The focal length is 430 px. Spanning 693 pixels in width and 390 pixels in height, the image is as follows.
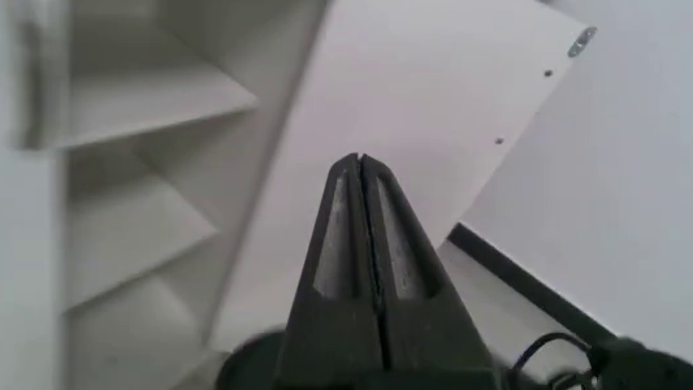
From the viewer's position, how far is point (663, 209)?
3.345ft

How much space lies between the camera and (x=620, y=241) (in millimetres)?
1061

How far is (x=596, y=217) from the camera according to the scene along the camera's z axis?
3.478 feet

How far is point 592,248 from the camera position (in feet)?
3.564

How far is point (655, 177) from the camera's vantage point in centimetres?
102.1

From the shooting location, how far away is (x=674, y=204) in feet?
3.296

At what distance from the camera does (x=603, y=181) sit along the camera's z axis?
104.6 cm
